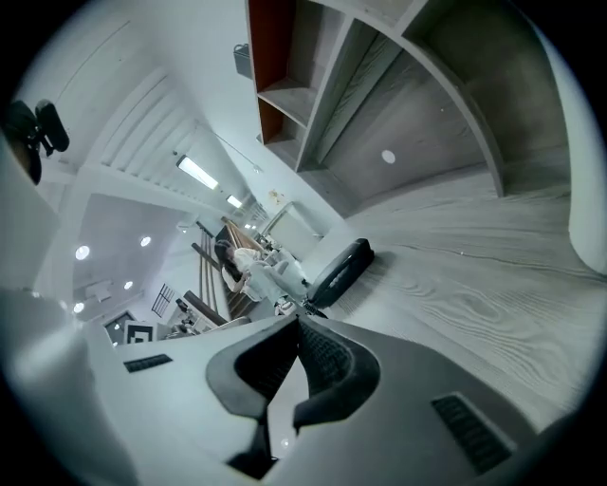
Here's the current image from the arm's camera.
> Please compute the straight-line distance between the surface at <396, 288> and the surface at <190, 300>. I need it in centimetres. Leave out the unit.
348
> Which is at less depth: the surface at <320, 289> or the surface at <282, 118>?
surface at <320, 289>
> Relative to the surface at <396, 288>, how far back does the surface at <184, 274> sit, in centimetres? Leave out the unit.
265
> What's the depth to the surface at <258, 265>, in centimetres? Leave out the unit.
127
